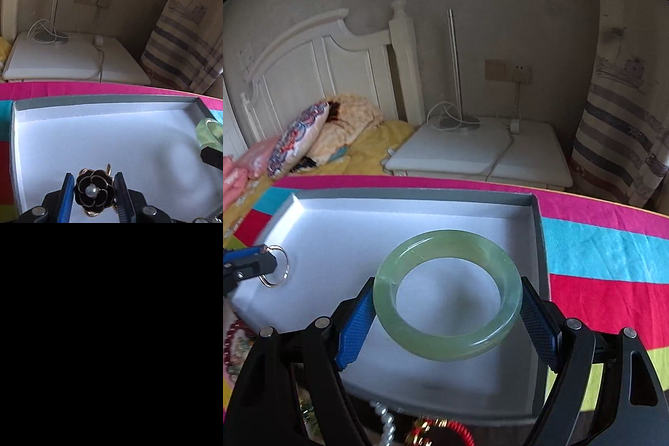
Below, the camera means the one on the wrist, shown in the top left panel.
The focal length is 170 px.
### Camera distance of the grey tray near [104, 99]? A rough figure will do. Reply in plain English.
From where the picture was taken, the grey tray near [104, 99] is about 8 inches away.

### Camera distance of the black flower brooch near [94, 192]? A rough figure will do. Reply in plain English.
From where the picture was taken, the black flower brooch near [94, 192] is about 4 inches away.

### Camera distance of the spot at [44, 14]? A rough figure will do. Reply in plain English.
From where the picture was taken, the spot at [44, 14] is about 27 inches away.

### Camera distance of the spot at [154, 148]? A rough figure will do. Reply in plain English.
From where the picture was taken, the spot at [154, 148] is about 8 inches away.

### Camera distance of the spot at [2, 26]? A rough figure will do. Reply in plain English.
From where the picture was taken, the spot at [2, 26] is about 24 inches away.

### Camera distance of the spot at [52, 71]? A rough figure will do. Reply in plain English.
From where the picture was taken, the spot at [52, 71] is about 21 inches away.

